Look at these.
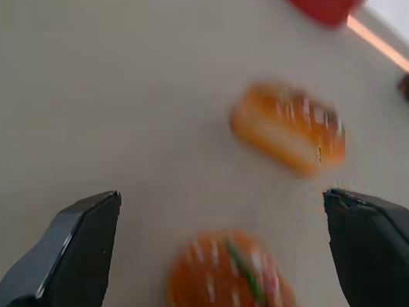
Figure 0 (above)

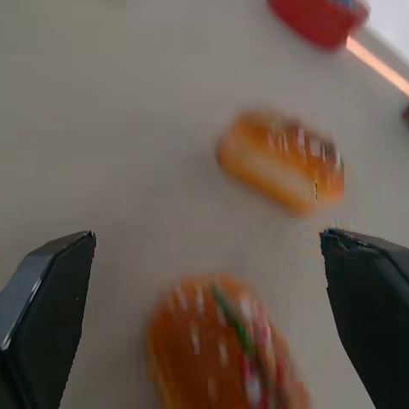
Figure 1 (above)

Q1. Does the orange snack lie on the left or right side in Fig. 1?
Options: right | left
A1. right

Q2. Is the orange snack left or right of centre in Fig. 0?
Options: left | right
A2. right

